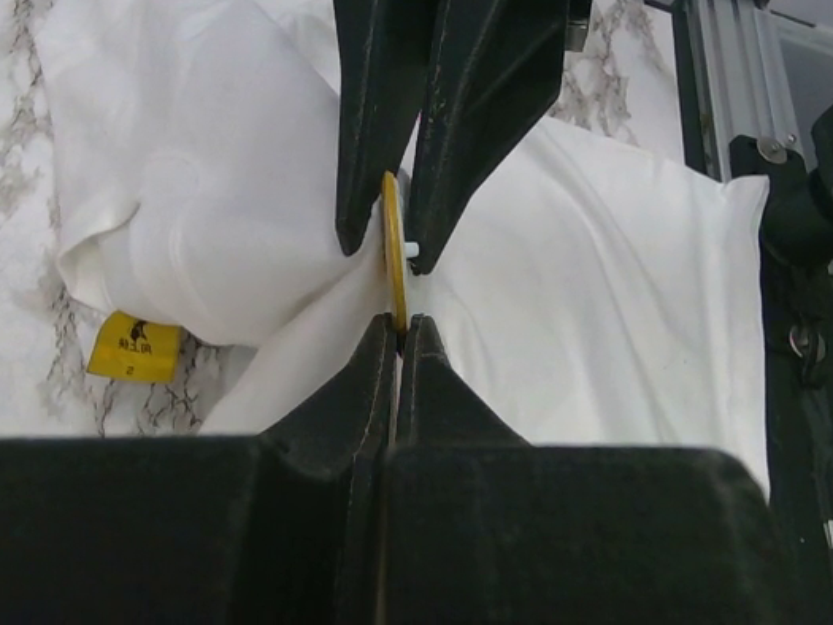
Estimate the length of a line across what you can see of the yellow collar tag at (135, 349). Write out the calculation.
Actual size ≈ 3.7 cm
Endpoints: (97, 340), (177, 360)
Size in pixels = sqrt((177 - 97)^2 + (360 - 340)^2) = 82 px
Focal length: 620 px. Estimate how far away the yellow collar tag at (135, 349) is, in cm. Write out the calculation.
Distance = focal length * actual size / size in pixels = 620 * 3.7 / 82 = 28.0 cm
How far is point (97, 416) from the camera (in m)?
0.31
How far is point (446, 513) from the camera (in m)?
0.03
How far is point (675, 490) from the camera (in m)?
0.03
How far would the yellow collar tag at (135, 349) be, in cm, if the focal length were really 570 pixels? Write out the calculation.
Distance = focal length * actual size / size in pixels = 570 * 3.7 / 82 = 25.7 cm
